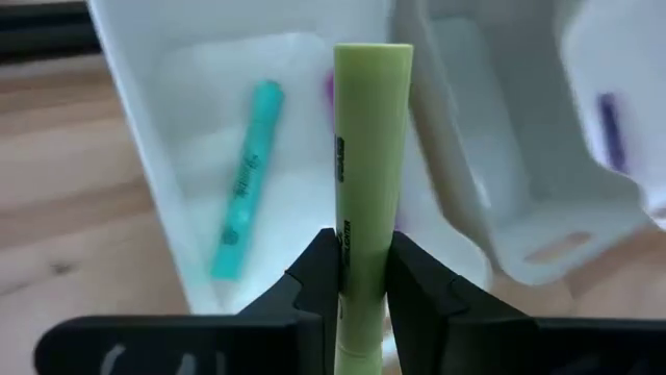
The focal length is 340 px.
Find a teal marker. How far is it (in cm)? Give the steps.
Pixel: (248, 178)
Edge pixels: (224, 280), (273, 81)
Apparent span = √((273 - 224)² + (280 - 81)²) = 205 px
True span ≈ 11.9 cm
Distance = focal length · true span / apparent span = 340 · 11.9 / 205 = 19.7 cm
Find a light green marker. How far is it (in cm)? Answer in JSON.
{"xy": [368, 156], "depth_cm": 7.9}
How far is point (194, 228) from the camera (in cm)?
19.2
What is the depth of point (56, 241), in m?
0.18
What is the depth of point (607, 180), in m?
0.23
